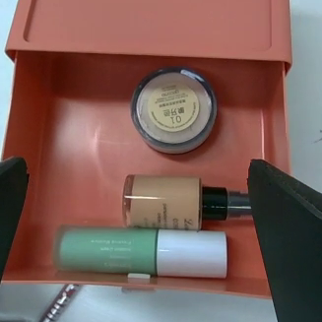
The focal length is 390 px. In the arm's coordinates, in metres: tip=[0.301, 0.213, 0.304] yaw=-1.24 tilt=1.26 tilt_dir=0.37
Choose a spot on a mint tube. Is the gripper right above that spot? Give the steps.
Mint tube: pixel (142, 251)
Spot straight below the gripper: (163, 213)
Error right in the picture ~ -0.014 m
Error up in the picture ~ -0.024 m
Picture right, in the arm's axes = (cos(yaw), sin(yaw)) = (cos(-1.24), sin(-1.24)) = (0.325, -0.946)
Picture up, in the arm's axes = (-sin(yaw), cos(yaw)) = (0.946, 0.325)
Move = error right * picture right + error up * picture up = -0.014 * (0.325, -0.946) + (-0.024) * (0.946, 0.325) = (-0.027, 0.005) m
Target = tip + move = (0.301, 0.213) + (-0.027, 0.005) = (0.274, 0.218) m
Length of the move = sqrt((-0.027)**2 + 0.005**2) = 0.027 m
Lined up (within 0.02 m)? 0.027 >= 0.02, so no
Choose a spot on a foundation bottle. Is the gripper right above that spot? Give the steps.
Foundation bottle: pixel (171, 201)
Spot straight below the gripper: (163, 213)
Error right in the picture ~ 0.007 m
Error up in the picture ~ 0.007 m
Picture right, in the arm's axes = (cos(yaw), sin(yaw)) = (cos(-1.24), sin(-1.24)) = (0.325, -0.946)
Picture up, in the arm's axes = (-sin(yaw), cos(yaw)) = (0.946, 0.325)
Move = error right * picture right + error up * picture up = 0.007 * (0.325, -0.946) + 0.007 * (0.946, 0.325) = (0.009, -0.004) m
Target = tip + move = (0.301, 0.213) + (0.009, -0.004) = (0.310, 0.209) m
Length of the move = sqrt(0.009**2 + (-0.004)**2) = 0.010 m
Lined up (within 0.02 m)? 0.010 < 0.02, so yes
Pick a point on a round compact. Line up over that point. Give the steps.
Round compact: pixel (173, 109)
Spot straight below the gripper: (163, 213)
Error right in the picture ~ 0.009 m
Error up in the picture ~ 0.073 m
Picture right, in the arm's axes = (cos(yaw), sin(yaw)) = (cos(-1.24), sin(-1.24)) = (0.325, -0.946)
Picture up, in the arm's axes = (-sin(yaw), cos(yaw)) = (0.946, 0.325)
Move = error right * picture right + error up * picture up = 0.009 * (0.325, -0.946) + 0.073 * (0.946, 0.325) = (0.072, 0.015) m
Target = tip + move = (0.301, 0.213) + (0.072, 0.015) = (0.373, 0.228) m
Length of the move = sqrt(0.072**2 + 0.015**2) = 0.074 m
Lined up before moving (within 0.02 m)? 0.074 >= 0.02, so no
